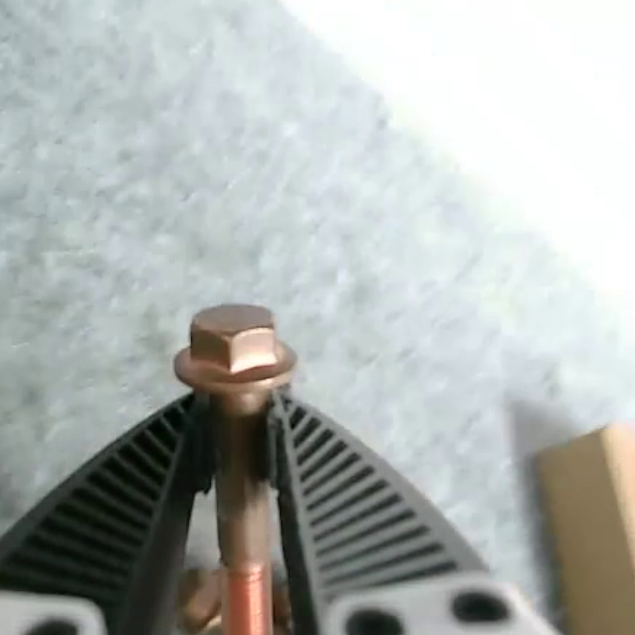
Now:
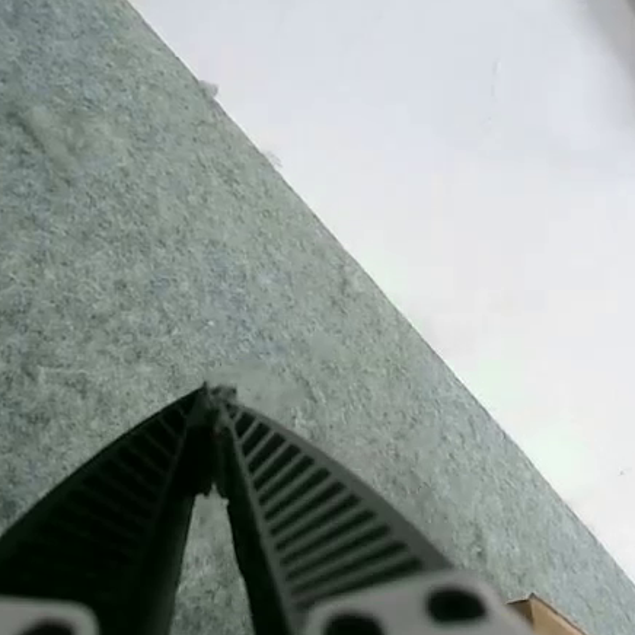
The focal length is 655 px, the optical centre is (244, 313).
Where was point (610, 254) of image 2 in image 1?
out of view
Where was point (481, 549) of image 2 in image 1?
[552, 383]
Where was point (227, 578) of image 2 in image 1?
hidden
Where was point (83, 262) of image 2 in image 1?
[77, 139]
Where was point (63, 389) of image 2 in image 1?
[76, 273]
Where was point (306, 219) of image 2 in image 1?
[325, 60]
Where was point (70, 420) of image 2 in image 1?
[89, 302]
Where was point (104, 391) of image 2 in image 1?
[121, 269]
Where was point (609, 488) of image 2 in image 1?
out of view
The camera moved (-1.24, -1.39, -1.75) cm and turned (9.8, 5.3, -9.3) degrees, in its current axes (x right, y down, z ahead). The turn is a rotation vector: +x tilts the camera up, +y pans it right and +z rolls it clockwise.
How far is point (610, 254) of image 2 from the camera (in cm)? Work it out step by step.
Match in image 1: out of view, so can't triangulate
Depth by eye: about 44.2 cm
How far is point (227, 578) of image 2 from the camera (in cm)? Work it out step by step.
Match in image 1: hidden, so can't triangulate
Depth by eye: about 24.5 cm
